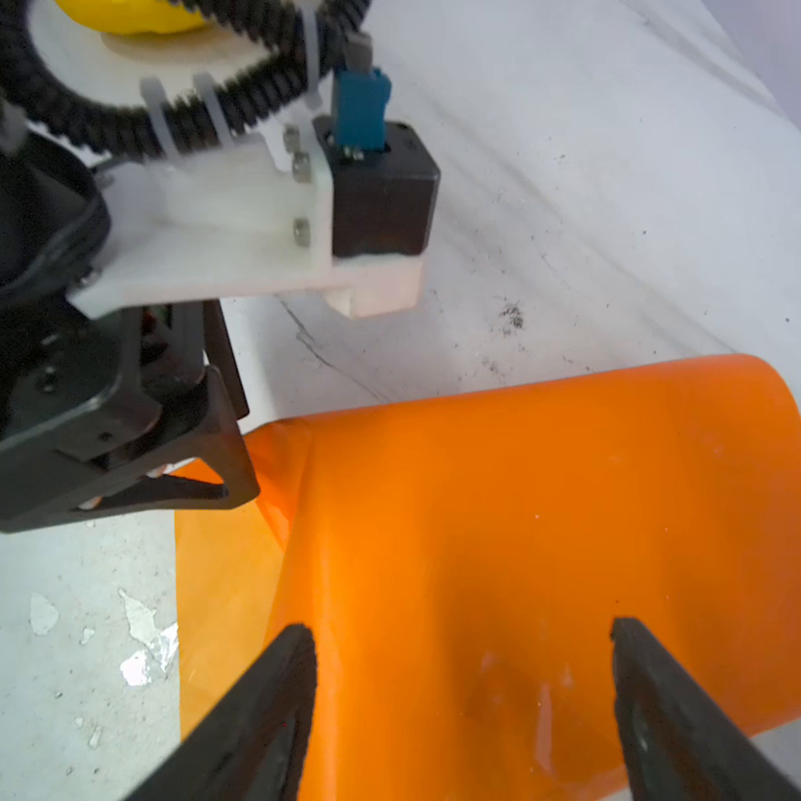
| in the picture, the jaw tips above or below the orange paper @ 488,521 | below |
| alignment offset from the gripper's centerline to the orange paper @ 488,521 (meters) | right 0.014 and down 0.026 |
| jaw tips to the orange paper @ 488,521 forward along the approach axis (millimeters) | 63 |
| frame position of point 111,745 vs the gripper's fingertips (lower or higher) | lower |
